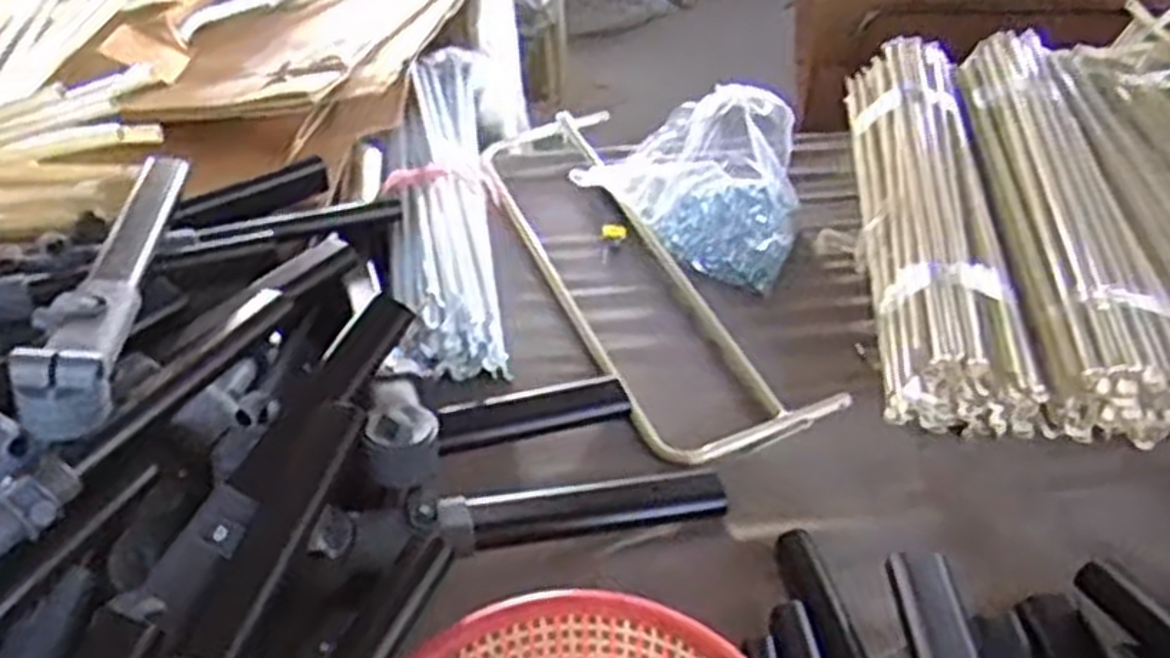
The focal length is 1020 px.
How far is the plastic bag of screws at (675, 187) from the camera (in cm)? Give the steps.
Opposite edges: (570, 181), (790, 181)
Real span: about 26.8 cm
Span in pixels = 790 - 570 = 220 px
Distance = focal length * real span / span in pixels = 1020 * 26.8 / 220 = 124.3 cm
